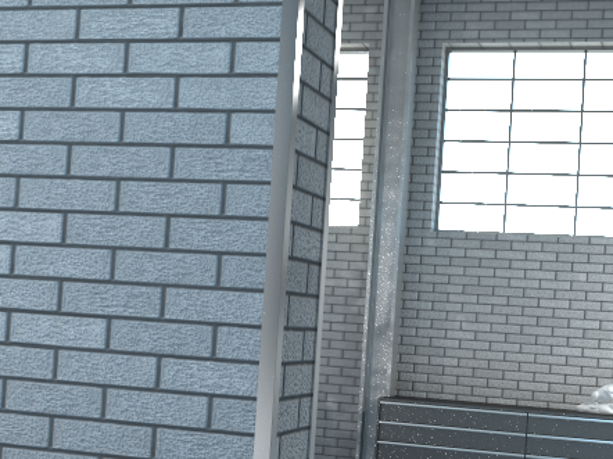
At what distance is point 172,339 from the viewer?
8.19ft

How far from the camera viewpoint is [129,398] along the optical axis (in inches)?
98.9

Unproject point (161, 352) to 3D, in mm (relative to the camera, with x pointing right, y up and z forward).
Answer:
(-296, -252, 2499)

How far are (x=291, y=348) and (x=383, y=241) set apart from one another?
23.5 feet

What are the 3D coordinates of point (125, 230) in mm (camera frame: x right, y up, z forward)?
(-375, -3, 2547)

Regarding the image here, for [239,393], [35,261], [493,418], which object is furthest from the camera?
[493,418]

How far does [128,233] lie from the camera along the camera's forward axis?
8.34ft

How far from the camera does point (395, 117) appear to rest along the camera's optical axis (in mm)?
9741

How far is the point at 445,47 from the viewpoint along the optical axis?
395 inches

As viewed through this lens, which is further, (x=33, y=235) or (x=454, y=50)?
(x=454, y=50)

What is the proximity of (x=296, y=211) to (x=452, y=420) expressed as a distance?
681 centimetres

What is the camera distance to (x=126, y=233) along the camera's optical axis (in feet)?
8.35

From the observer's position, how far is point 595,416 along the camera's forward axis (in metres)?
8.77

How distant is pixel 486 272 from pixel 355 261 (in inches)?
41.6

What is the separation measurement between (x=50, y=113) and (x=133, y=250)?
1.16 ft

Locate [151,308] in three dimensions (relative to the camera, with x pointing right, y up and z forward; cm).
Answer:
(-32, -16, 251)

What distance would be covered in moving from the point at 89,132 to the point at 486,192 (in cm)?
754

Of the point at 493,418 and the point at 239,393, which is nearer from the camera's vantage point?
the point at 239,393

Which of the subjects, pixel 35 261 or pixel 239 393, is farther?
pixel 35 261

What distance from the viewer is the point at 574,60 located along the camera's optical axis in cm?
978

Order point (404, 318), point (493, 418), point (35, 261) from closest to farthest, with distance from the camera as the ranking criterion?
point (35, 261) → point (493, 418) → point (404, 318)

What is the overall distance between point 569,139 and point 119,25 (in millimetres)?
7561

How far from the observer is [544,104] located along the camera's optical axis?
9.82 m
